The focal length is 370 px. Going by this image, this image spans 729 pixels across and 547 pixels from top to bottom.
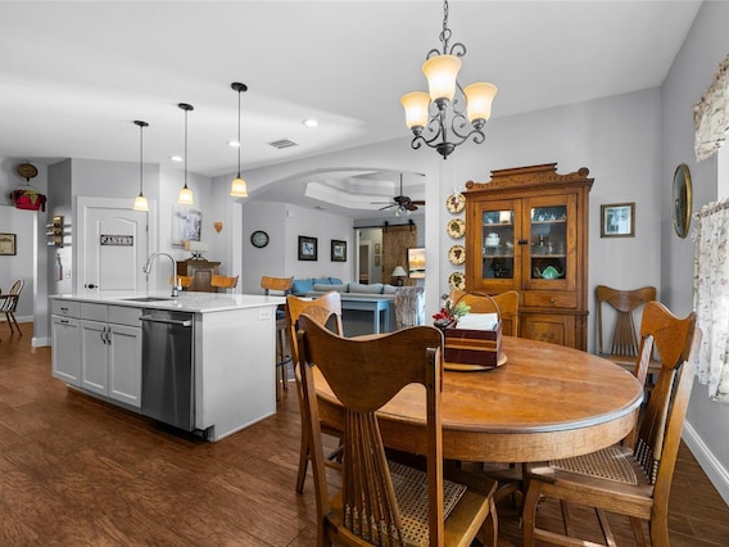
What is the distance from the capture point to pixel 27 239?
7.52m

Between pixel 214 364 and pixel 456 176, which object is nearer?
pixel 214 364

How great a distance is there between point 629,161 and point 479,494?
10.8ft

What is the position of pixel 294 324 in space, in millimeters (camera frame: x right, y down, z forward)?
(-342, 251, 1832)

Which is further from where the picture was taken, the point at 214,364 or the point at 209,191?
the point at 209,191

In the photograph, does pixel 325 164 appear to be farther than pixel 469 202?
Yes

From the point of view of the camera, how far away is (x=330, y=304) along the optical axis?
1.98 m

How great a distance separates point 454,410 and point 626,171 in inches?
128

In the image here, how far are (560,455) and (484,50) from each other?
8.75 feet

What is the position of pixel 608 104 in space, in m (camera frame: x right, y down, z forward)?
(2.22, -1.53, 3.20)

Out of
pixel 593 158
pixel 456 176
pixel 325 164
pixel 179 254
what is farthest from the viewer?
pixel 179 254

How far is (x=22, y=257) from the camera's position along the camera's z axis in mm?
7490

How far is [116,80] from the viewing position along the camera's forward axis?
3157 millimetres

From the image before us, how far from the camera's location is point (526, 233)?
3154mm

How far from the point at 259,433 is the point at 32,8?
3.05m

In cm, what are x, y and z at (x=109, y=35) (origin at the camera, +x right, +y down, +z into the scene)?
(-171, -161, 256)

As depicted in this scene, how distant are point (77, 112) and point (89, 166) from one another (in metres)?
2.01

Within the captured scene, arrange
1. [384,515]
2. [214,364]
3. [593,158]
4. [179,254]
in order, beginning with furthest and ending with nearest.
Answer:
[179,254], [593,158], [214,364], [384,515]

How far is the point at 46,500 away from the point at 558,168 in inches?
171

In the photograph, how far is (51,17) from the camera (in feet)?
7.88

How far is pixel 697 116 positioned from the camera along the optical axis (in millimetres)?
2078

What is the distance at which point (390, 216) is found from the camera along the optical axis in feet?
32.4

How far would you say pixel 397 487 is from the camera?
3.74 feet
